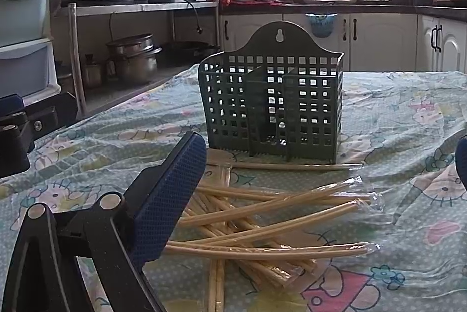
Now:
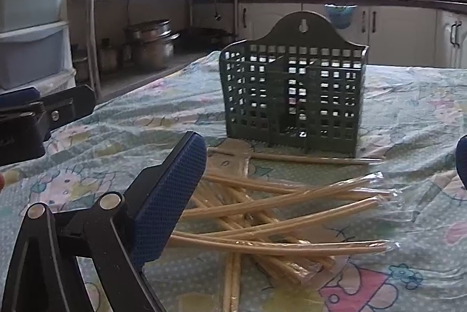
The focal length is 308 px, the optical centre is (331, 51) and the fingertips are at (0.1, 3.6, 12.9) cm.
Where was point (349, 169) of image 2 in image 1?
[329, 174]
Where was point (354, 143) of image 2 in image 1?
[334, 149]
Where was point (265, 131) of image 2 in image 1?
[245, 141]
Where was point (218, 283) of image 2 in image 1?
[203, 289]
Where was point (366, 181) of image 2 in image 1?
[346, 185]
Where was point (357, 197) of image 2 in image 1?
[337, 202]
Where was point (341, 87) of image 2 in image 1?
[318, 94]
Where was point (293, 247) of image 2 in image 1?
[274, 251]
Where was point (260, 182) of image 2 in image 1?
[241, 190]
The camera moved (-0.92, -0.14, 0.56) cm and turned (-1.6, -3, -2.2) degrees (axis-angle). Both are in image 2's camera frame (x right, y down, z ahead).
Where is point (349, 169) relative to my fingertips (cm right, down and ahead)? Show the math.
Same point in image 1: (329, 174)
Lens distortion: small
Without the rotation = (329, 174) rotated by (1.6, 3, 2.2) degrees = (341, 164)
Parallax in x = 341 - 349 = -8 px, too small to triangulate
Depth ~ 32.0 cm
Right of the camera ~ 1.9 cm
Down from the camera ~ 12.9 cm
From the fingertips = (right, down, depth) - fingertips = (1.9, 12.9, 32.0) - (0.1, 3.6, 12.9) = (1.8, 9.3, 19.1) cm
Would closing now pinch that exact spot? no
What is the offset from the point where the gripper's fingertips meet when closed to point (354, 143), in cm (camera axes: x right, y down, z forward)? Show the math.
Same point in image 1: (334, 149)
Lens distortion: small
Without the rotation = (334, 149) rotated by (1.6, 3, 2.2) degrees = (346, 140)
Parallax in x = 346 - 354 = -8 px, too small to triangulate
Depth ~ 34.9 cm
Right of the camera ~ 2.7 cm
Down from the camera ~ 10.8 cm
From the fingertips = (right, down, depth) - fingertips = (2.7, 10.8, 34.9) - (0.1, 3.6, 12.9) = (2.6, 7.2, 22.0) cm
Would closing now pinch that exact spot? no
